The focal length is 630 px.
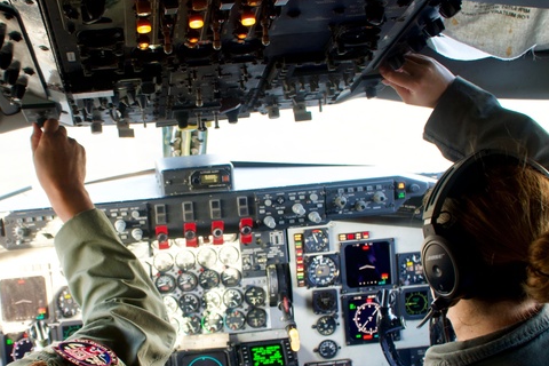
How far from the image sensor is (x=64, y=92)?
1.77 m

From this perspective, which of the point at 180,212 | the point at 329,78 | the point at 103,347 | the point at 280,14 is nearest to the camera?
the point at 103,347

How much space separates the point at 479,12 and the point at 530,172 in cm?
112

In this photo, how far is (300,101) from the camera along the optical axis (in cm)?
223

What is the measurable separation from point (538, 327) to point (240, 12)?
3.11ft

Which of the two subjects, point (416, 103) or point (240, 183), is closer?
point (416, 103)

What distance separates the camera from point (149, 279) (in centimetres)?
144

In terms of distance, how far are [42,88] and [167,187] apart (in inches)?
50.1

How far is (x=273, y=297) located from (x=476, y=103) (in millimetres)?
1670

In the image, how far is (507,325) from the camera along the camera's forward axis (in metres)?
1.37

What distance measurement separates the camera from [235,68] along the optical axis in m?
1.87

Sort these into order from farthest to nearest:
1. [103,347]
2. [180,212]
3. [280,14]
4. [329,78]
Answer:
1. [180,212]
2. [329,78]
3. [280,14]
4. [103,347]

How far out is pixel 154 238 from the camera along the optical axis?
301 centimetres

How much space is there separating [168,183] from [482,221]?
1.90 meters

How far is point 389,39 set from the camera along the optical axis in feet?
6.07

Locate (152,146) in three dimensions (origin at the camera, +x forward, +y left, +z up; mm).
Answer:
(3401, 667, 194)

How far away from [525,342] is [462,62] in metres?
1.69

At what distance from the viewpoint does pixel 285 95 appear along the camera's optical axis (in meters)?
2.20

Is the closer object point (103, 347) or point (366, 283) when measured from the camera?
point (103, 347)

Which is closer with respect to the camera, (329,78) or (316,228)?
(329,78)

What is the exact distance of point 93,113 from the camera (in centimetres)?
197

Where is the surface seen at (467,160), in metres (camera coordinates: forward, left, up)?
(1.42, -0.40, 0.04)

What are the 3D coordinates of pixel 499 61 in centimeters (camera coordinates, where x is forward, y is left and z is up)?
(280, -91, 49)
